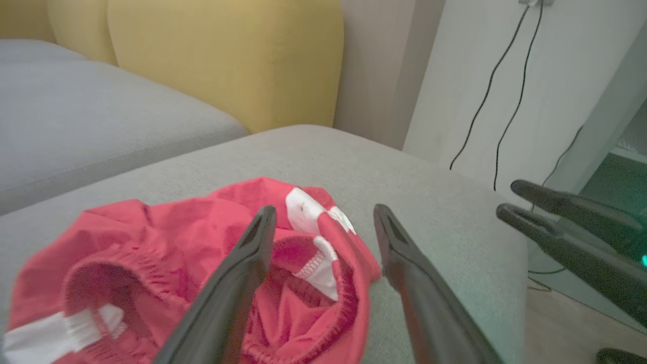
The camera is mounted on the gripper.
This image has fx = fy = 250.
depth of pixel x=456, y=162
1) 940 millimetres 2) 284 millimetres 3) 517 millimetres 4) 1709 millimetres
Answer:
1
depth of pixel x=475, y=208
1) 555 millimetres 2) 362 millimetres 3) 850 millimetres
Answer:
2
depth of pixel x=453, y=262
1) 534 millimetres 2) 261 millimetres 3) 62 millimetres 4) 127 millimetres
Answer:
2
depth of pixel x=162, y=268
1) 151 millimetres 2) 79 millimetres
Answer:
1
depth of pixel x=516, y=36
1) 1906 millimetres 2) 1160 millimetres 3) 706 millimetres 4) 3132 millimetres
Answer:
3
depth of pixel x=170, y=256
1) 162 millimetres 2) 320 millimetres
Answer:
1
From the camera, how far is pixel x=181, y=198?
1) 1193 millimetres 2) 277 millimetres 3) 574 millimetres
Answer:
2
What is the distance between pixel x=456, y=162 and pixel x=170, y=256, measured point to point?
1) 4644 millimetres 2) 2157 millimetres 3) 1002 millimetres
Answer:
3
